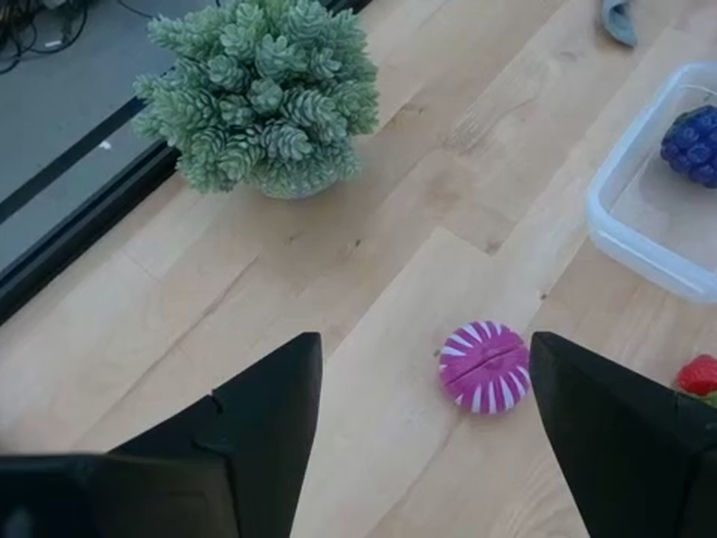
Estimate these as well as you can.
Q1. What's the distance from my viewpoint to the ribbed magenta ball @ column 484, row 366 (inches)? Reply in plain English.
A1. 10.7 inches.

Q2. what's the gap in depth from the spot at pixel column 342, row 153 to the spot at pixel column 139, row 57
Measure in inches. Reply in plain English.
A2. The spot at pixel column 139, row 57 sits 62.1 inches further back.

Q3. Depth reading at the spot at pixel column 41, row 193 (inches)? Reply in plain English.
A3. The camera is 64.9 inches from the spot at pixel column 41, row 193.

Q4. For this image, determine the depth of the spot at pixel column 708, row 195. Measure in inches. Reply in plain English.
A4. Close to 13.6 inches.

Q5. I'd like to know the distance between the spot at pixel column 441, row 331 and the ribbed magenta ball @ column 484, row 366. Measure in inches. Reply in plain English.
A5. I'd say 2.2 inches.

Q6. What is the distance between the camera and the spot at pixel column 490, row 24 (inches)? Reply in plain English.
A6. Close to 17.8 inches.

